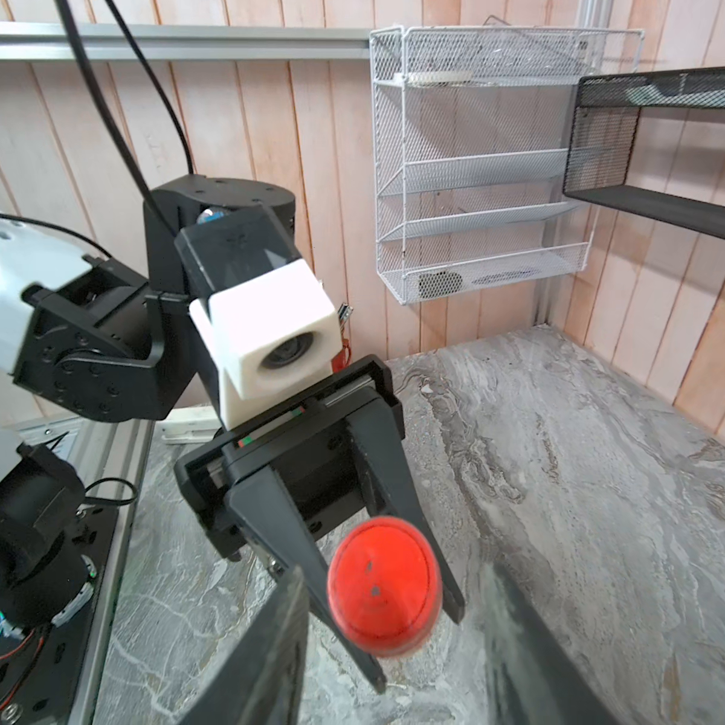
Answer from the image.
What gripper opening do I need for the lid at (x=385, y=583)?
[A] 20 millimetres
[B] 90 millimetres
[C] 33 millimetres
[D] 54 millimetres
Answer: C
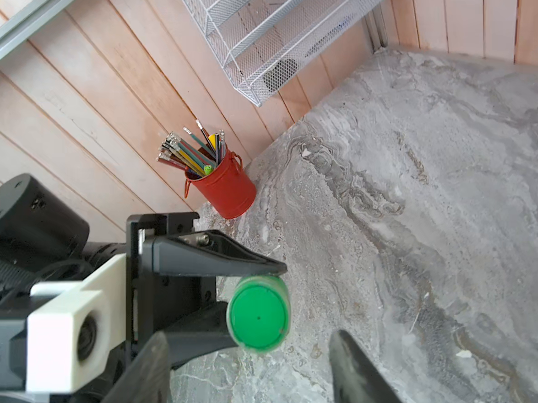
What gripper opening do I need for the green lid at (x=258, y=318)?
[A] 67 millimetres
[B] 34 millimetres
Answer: B
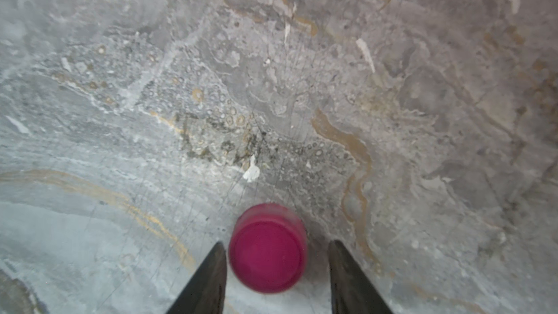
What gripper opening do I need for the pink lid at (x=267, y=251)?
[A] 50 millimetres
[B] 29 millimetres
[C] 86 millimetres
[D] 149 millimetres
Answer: B
